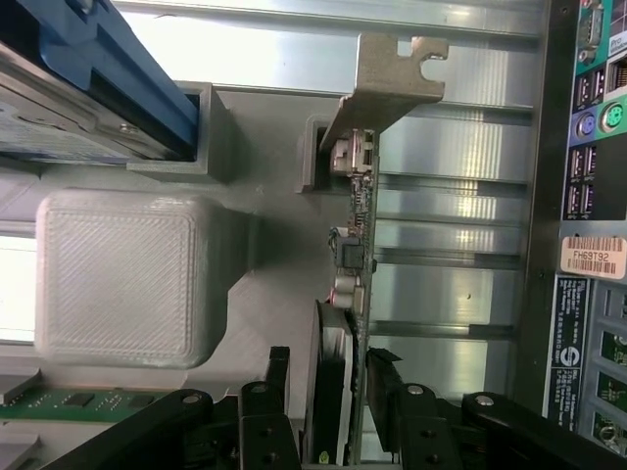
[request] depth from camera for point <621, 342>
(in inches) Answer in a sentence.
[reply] Point <621, 342> is at a depth of 7.2 in.
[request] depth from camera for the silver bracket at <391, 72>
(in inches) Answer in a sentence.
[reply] The silver bracket at <391, 72> is at a depth of 3.1 in.
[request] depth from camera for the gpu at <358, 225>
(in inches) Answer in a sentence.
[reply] The gpu at <358, 225> is at a depth of 5.3 in.
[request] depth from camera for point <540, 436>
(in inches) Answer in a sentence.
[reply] Point <540, 436> is at a depth of 3.3 in.
